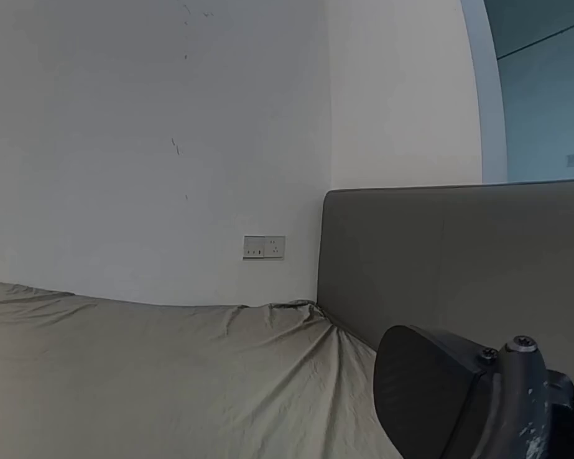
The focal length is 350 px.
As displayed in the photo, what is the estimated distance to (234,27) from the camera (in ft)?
4.509

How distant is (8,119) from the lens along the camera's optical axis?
108.1cm

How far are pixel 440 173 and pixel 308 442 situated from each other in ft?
2.411

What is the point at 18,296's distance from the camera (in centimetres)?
108.5

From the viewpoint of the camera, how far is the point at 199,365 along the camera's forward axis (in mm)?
923

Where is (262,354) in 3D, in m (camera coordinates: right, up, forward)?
(-0.056, -0.379, 1.054)

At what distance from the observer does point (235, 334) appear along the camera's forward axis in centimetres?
118.3

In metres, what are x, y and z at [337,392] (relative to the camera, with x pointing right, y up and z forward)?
(0.148, -0.407, 0.854)

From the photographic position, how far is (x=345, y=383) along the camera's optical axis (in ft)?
2.964

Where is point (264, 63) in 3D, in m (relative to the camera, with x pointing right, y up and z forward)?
(-0.072, 0.720, 1.435)

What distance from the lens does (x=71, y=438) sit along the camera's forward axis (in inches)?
19.88

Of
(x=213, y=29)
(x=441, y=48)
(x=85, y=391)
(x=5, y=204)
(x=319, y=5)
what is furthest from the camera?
(x=319, y=5)

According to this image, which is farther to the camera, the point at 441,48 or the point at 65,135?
the point at 65,135

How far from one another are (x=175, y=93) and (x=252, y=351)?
1.029 metres

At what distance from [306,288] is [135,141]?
3.198 ft

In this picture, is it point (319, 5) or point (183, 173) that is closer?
point (183, 173)

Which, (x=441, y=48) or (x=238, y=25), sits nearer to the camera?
(x=441, y=48)

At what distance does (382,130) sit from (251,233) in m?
0.666

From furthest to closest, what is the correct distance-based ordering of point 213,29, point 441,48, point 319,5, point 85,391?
point 319,5 → point 213,29 → point 441,48 → point 85,391

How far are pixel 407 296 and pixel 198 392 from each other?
1.959 ft

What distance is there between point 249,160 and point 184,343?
30.66 inches

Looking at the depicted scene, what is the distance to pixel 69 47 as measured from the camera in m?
1.136

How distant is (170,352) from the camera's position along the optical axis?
0.967 metres
